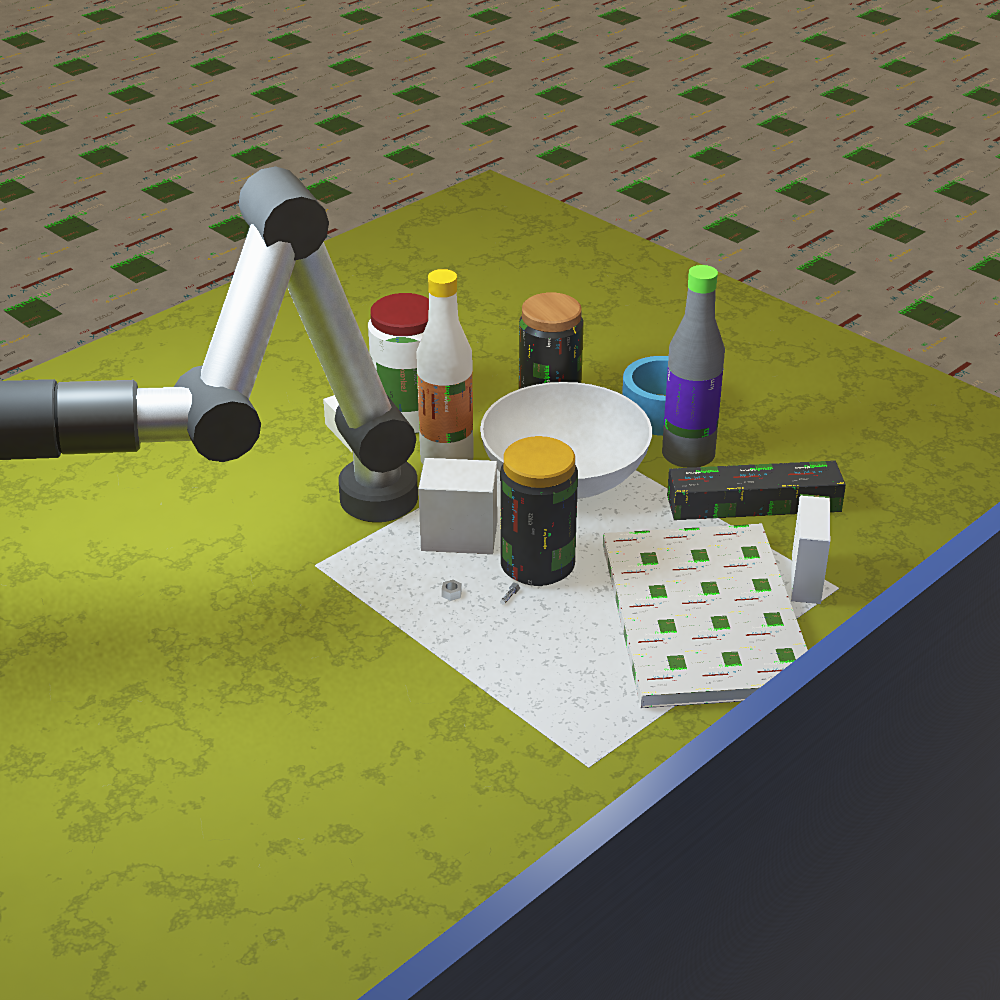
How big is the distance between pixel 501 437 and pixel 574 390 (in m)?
0.104

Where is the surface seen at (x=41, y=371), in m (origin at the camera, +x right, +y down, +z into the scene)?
(-0.556, -0.156, 2.024)

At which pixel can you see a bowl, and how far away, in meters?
[577,422], 1.894 meters

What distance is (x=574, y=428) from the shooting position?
74.56 inches

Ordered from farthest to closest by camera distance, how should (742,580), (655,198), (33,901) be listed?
1. (655,198)
2. (742,580)
3. (33,901)

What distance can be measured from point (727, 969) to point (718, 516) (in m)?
0.610

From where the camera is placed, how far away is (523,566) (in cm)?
167.8

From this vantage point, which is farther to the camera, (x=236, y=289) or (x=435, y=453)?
(x=435, y=453)

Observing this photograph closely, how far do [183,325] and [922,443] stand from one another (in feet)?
3.017

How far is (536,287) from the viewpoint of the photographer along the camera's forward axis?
218.7cm

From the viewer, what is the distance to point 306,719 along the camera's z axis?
60.78 inches

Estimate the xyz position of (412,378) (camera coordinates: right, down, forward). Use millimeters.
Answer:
(-98, -136, 1864)

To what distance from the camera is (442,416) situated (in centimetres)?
181.1

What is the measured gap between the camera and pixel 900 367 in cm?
202.9

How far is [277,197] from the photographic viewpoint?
1.529m

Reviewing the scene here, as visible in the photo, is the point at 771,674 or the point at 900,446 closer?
the point at 771,674

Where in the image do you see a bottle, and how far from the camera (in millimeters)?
[694,377], 1791 millimeters

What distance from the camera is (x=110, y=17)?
5531mm

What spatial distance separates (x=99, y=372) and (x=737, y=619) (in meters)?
0.861
